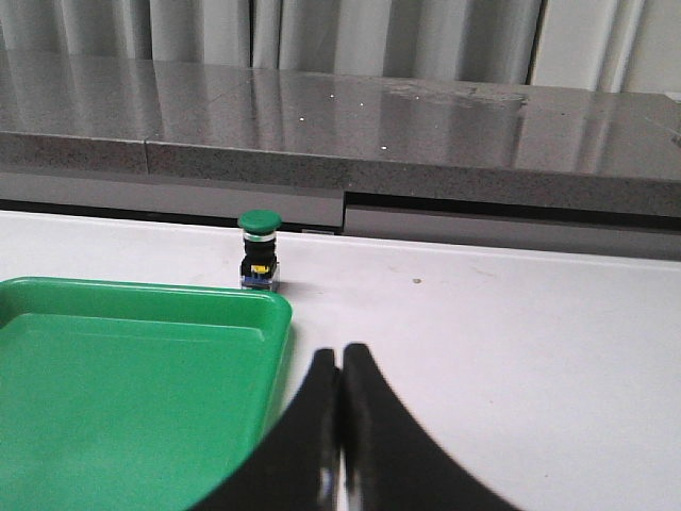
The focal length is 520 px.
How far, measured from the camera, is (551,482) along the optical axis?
1.044 feet

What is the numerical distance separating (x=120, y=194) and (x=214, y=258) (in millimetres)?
163

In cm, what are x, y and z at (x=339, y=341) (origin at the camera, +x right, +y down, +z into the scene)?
(-0.4, 8.0, 43.2)

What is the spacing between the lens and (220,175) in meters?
0.59

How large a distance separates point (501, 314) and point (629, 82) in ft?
2.75

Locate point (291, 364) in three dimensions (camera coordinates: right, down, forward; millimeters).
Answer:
(-41, 93, 402)

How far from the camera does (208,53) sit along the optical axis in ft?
3.71

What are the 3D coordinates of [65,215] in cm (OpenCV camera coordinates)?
(-33.7, -3.5, 63.4)

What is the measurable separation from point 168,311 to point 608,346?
0.37m

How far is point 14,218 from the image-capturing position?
0.62 m

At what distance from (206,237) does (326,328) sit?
21.7cm

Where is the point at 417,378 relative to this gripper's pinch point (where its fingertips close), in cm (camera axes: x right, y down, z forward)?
(5.5, 7.0, 27.9)

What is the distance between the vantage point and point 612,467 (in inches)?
12.98

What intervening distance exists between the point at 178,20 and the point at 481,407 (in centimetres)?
105.7

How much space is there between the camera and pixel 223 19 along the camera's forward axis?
1099 mm

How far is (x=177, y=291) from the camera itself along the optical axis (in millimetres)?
440

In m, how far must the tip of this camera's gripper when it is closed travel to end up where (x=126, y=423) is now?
0.28

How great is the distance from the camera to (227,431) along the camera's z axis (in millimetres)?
343

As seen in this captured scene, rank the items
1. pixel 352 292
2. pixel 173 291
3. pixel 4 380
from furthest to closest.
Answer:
pixel 352 292
pixel 173 291
pixel 4 380

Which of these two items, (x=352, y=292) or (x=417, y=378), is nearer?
(x=417, y=378)

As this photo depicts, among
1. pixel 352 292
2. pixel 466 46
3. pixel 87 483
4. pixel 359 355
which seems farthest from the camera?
pixel 466 46

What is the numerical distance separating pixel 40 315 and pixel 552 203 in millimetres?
506

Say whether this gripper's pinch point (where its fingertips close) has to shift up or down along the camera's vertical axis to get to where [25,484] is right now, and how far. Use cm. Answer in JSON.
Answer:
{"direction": "down", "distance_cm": 10.6}

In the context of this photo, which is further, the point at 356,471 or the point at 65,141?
the point at 65,141

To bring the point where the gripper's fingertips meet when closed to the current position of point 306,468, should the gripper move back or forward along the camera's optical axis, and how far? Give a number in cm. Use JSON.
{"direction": "back", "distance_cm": 4.7}

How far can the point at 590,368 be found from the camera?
0.41m

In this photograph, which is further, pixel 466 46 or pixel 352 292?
pixel 466 46
